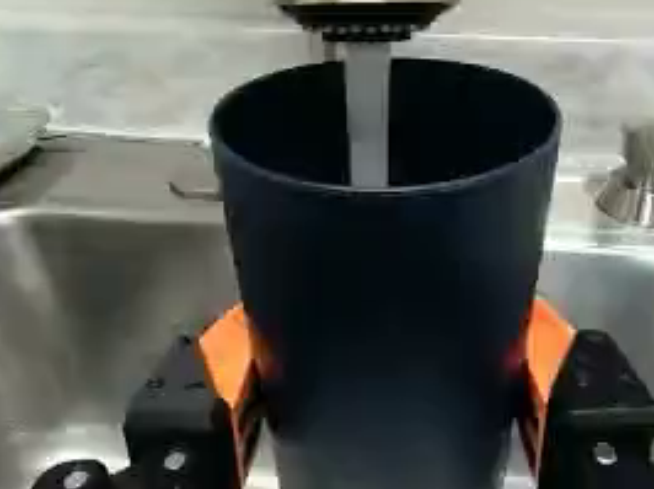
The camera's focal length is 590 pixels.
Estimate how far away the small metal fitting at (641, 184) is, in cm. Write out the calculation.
Physical size ≈ 6.3 cm
Endpoints: (636, 224), (649, 124)
Size in pixels = sqrt((649 - 636)^2 + (224 - 124)^2) = 101 px
Depth = focal length * physical size / size in pixels = 590 * 6.3 / 101 = 36.8 cm
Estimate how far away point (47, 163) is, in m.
0.458
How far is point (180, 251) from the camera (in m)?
0.400
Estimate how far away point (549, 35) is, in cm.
43.6
